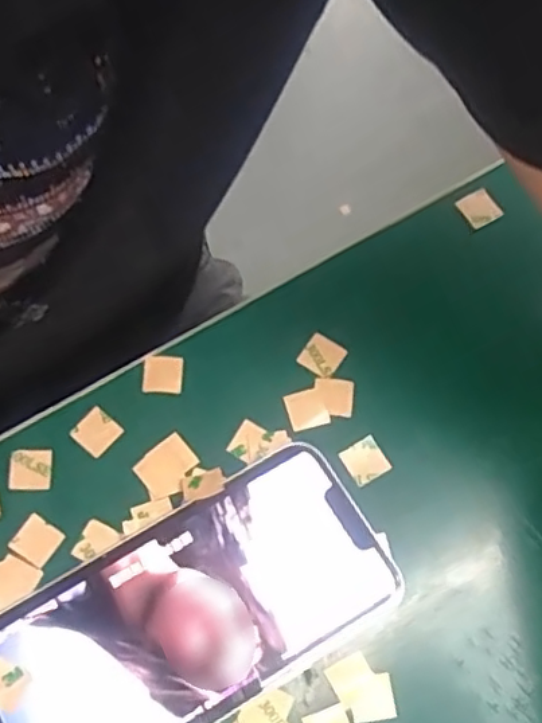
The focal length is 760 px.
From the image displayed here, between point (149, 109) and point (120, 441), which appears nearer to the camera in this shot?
point (149, 109)

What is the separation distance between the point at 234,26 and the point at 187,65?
1.8 centimetres

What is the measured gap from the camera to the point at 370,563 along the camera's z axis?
26.5 cm

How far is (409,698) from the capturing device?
10.11 inches

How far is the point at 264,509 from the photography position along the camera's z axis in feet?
0.886

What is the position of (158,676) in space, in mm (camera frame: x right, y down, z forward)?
(-38, 107, 245)

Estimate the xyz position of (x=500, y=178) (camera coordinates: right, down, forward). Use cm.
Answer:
(9.6, -7.6, 33.8)

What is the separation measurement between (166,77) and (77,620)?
176 mm

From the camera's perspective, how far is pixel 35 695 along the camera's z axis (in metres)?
0.239

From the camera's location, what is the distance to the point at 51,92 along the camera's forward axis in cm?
21.1

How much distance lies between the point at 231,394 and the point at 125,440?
45 millimetres

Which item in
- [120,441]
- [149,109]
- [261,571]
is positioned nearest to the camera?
[149,109]

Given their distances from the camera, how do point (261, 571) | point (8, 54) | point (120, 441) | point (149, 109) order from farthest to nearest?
1. point (120, 441)
2. point (261, 571)
3. point (149, 109)
4. point (8, 54)

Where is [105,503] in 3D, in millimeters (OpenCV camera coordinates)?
(-62, 53, 277)

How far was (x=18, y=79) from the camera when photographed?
20.5 cm

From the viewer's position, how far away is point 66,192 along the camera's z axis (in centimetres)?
24.9

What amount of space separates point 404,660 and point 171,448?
0.115m

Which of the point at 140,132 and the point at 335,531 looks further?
the point at 335,531

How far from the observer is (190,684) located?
0.245 m

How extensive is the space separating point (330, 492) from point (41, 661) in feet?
0.385

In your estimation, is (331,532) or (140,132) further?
(331,532)

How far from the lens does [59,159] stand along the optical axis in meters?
0.233
